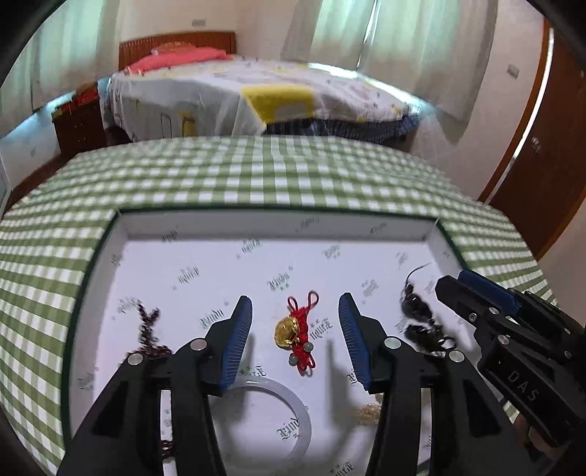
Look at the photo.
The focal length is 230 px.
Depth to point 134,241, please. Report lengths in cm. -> 17.0 cm
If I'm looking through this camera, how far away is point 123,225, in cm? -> 15.9 cm
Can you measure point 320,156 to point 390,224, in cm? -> 20.4 cm
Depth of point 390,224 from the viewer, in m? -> 0.212 m
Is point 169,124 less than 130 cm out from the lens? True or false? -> True
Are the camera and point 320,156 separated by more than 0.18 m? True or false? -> True
